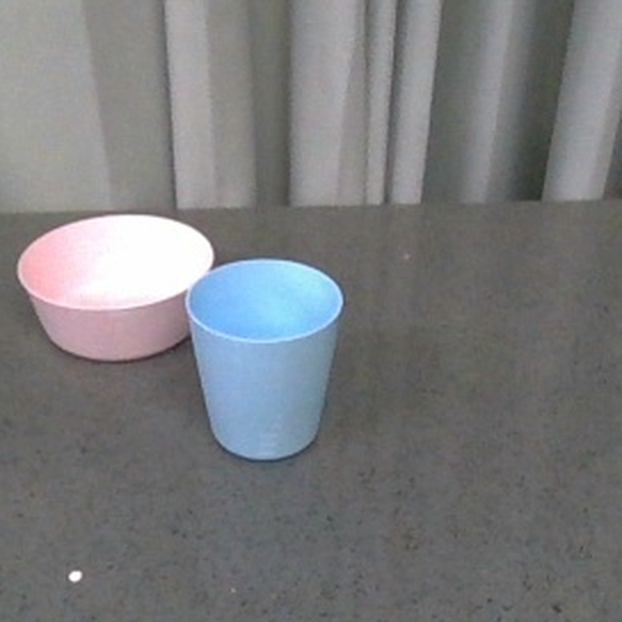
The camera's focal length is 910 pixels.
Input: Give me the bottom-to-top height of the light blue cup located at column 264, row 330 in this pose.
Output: 3 in.
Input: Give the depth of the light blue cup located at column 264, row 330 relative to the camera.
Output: 19 in.
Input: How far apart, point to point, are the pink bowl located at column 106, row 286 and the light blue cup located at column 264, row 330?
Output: 6 in.
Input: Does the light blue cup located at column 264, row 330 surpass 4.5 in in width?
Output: No.
